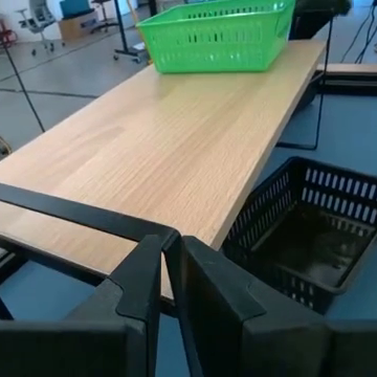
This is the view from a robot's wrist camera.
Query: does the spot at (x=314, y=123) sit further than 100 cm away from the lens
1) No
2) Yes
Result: 1
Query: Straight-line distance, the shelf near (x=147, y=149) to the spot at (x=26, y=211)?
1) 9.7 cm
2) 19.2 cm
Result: 1
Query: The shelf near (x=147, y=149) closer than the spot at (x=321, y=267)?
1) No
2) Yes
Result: 2
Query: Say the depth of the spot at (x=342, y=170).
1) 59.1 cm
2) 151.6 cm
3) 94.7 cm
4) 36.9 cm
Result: 4
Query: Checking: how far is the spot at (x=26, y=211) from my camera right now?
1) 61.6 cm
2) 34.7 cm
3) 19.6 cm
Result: 3
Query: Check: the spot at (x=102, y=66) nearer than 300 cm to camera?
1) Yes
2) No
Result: 2
